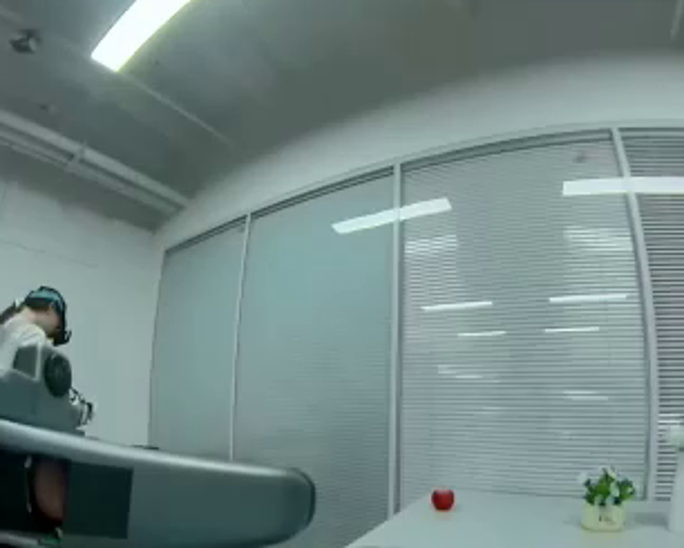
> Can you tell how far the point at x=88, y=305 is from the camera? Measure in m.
2.572m
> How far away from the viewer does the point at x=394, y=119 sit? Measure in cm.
215.9cm
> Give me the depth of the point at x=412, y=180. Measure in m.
1.918m
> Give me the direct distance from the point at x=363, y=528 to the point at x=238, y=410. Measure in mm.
1102mm
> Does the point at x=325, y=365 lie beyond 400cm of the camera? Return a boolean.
false
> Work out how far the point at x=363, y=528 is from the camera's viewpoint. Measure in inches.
52.5in
